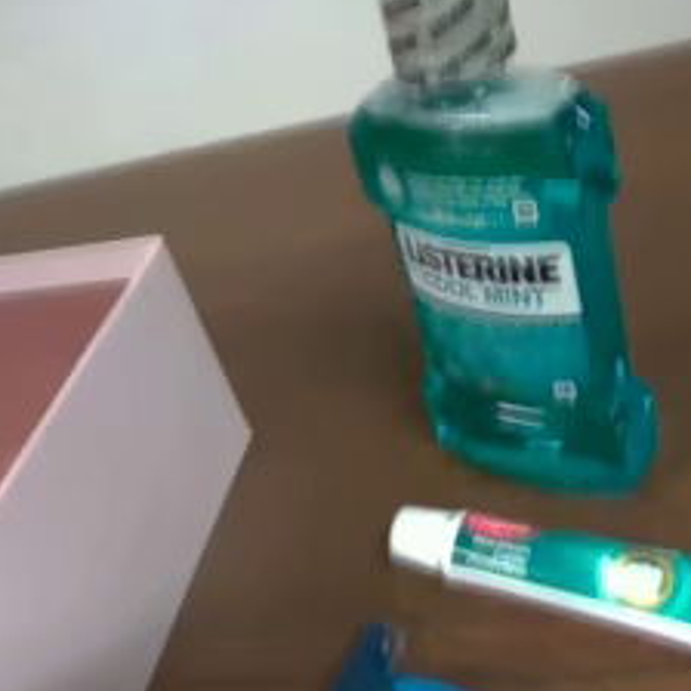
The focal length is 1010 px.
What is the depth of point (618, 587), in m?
0.268
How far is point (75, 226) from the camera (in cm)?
60.3
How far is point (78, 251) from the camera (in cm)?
35.2
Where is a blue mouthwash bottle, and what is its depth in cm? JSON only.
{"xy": [485, 152], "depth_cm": 25.2}
